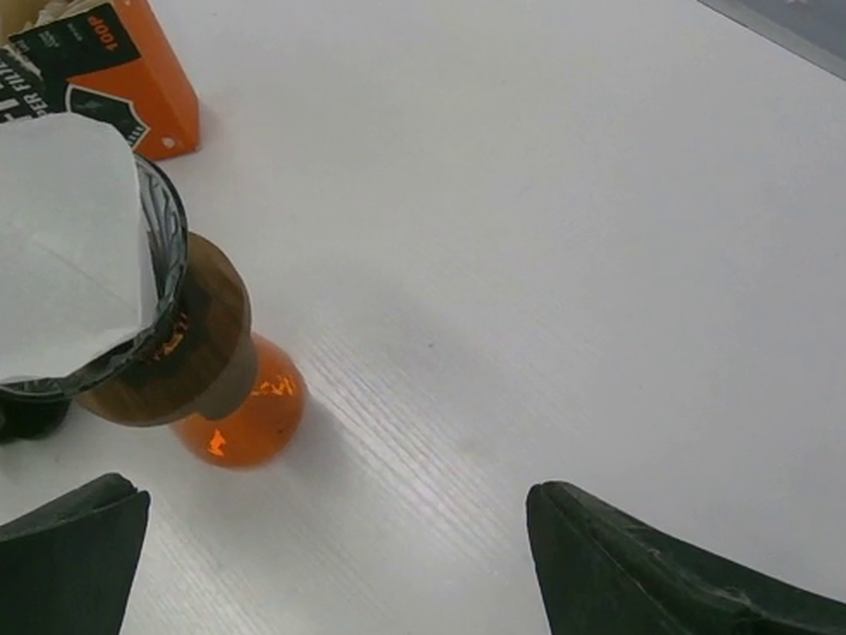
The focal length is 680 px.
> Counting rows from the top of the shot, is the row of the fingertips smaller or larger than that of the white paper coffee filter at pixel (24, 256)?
Larger.
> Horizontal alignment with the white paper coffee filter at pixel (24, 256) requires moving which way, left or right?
Left.
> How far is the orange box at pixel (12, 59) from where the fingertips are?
41.3 centimetres.
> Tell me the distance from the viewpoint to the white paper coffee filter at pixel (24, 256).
23.7 centimetres.
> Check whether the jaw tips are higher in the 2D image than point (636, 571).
Yes.
